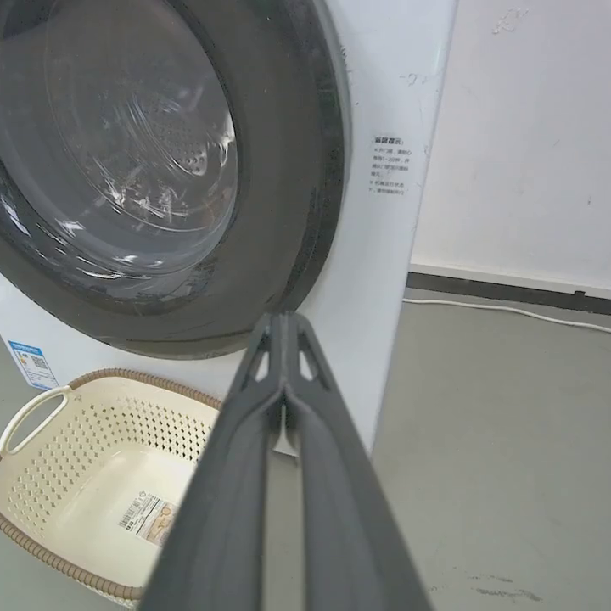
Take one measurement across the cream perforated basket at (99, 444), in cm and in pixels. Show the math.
True size ≈ 25.3 cm
Edges: (49, 564), (131, 371)
Size in the image = √((131 − 49)² + (564 − 371)²) = 210 px
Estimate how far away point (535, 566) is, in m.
0.513
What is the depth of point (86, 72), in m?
0.407
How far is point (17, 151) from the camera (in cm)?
46.9
